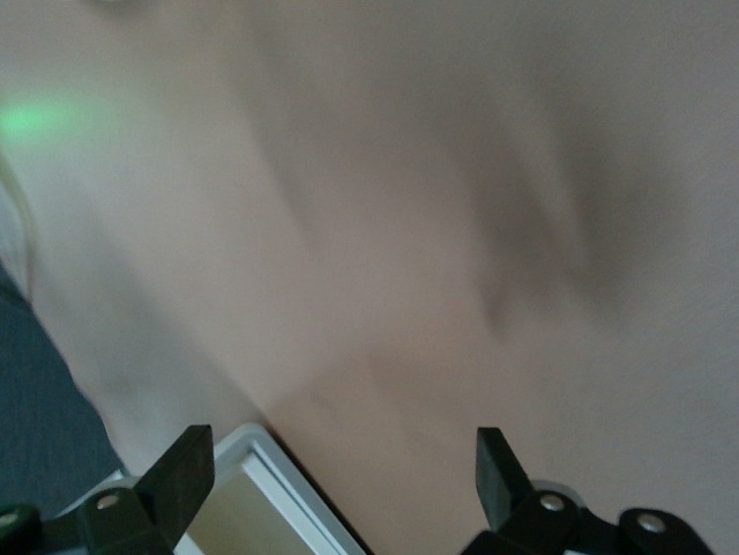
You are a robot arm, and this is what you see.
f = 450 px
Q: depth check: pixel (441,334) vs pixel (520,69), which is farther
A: pixel (441,334)
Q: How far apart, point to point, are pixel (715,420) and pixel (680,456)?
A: 2 centimeters
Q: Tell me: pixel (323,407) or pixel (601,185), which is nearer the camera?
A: pixel (601,185)
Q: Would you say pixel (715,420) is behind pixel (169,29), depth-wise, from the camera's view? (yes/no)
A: no
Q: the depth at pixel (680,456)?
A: 16 centimeters
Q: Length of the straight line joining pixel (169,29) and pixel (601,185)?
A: 20 centimeters
